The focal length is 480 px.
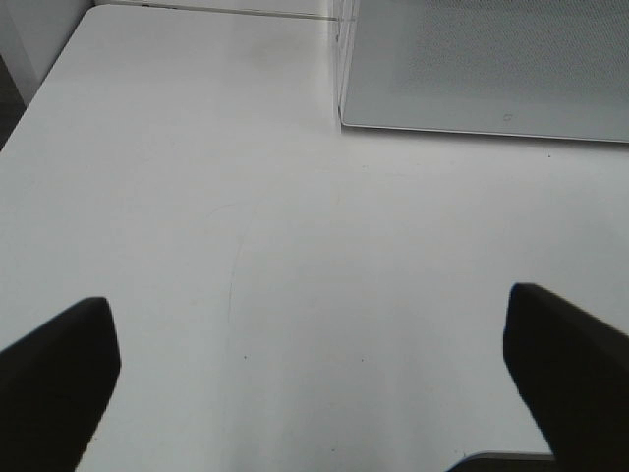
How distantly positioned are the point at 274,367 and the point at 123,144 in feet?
0.977

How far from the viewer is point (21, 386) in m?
0.085

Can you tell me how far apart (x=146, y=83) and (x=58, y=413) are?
21.86 inches

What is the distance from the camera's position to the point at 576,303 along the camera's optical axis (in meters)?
0.428

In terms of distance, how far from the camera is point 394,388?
0.371 m

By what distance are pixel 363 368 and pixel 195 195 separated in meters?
0.233

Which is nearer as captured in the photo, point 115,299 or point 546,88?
point 115,299

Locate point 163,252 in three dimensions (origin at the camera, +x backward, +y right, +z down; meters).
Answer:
(-0.437, -0.134, 0.034)

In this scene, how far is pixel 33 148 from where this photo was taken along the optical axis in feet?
1.670

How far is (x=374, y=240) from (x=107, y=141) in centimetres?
30.4

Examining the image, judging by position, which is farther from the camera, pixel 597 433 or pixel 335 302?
pixel 335 302

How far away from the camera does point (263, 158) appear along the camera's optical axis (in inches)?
20.54

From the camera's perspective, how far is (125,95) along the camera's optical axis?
22.61 inches

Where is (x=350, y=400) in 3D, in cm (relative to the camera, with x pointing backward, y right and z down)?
(-36.4, 2.8, 13.9)

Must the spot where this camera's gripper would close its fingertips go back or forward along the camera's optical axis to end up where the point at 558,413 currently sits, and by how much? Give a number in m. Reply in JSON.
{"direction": "back", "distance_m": 0.020}

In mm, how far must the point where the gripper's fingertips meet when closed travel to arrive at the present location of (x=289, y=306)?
294

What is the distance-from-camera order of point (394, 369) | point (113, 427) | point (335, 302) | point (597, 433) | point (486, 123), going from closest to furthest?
1. point (597, 433)
2. point (113, 427)
3. point (394, 369)
4. point (335, 302)
5. point (486, 123)

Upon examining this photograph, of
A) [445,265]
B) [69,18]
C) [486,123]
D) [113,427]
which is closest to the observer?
[113,427]

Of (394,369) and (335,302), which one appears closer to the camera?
(394,369)

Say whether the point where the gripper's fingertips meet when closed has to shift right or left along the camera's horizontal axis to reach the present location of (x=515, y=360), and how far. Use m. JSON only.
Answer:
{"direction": "right", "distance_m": 0.049}

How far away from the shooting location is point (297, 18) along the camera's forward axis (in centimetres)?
71.2

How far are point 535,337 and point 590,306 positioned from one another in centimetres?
37.6

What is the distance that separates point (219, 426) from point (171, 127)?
1.083 ft

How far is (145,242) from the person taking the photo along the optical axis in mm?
443

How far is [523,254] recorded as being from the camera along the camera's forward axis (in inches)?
18.08

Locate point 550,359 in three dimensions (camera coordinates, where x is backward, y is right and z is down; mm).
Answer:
(-103, 50, 30)

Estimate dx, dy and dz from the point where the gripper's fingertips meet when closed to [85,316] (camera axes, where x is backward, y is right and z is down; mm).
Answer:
(14, -49, -10)
